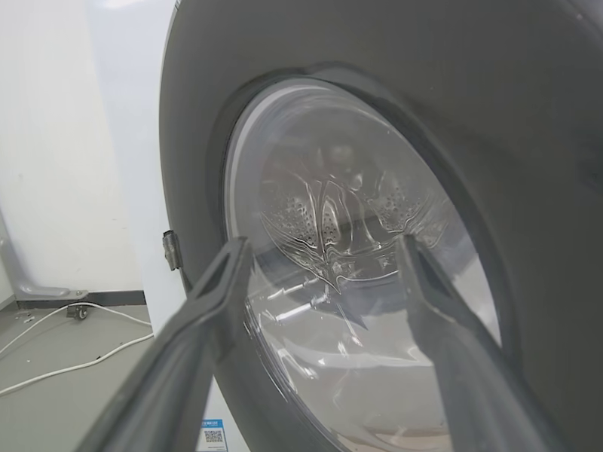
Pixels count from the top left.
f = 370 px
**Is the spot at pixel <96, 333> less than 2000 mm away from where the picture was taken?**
yes

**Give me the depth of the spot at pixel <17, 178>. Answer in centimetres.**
107.6 cm

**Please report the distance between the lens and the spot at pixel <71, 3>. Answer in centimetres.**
89.6 cm

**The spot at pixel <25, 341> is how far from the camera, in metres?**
1.073 m

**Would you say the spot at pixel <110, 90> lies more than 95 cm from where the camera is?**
no

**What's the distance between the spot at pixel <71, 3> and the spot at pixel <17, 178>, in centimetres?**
49.8 cm

